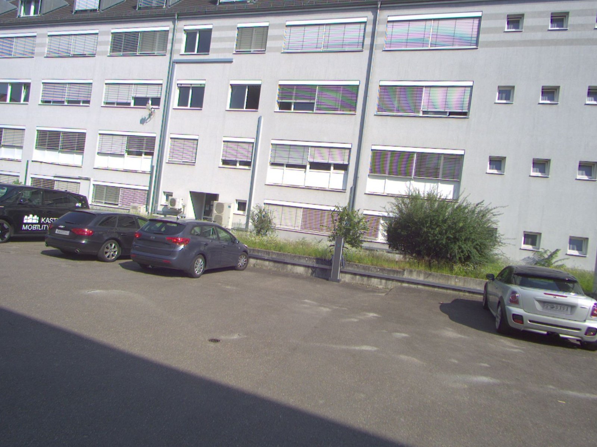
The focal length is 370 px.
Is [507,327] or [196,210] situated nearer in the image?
[507,327]

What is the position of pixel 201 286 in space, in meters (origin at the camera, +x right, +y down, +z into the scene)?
(-2.29, 1.42, 8.57)

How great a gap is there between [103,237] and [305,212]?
421 inches

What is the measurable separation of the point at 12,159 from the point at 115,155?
870 cm

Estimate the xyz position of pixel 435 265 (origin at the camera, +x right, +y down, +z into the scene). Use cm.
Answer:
(556, 162, 1506)

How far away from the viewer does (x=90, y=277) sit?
7.82 metres

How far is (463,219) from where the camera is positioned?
1176 cm

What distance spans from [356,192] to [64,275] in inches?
523

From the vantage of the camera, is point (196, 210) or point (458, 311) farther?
point (196, 210)

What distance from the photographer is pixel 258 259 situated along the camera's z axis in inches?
536

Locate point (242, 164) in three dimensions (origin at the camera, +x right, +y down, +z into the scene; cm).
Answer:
(-364, -365, 2379)

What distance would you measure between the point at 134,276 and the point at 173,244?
117cm

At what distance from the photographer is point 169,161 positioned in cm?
2137

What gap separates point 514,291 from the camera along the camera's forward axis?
7.27 meters

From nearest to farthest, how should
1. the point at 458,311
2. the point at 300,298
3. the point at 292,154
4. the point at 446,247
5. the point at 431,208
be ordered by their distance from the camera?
the point at 300,298 → the point at 458,311 → the point at 446,247 → the point at 431,208 → the point at 292,154

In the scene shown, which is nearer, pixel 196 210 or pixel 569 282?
pixel 569 282

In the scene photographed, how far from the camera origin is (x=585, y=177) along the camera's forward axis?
15845 millimetres

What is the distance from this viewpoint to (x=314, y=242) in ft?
51.9

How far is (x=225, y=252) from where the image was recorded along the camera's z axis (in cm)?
1095

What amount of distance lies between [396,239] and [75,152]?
2092cm

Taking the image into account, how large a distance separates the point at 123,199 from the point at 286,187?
10.3 metres

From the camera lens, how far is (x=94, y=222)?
1000 centimetres

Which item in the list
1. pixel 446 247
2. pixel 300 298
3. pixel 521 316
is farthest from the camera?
pixel 446 247
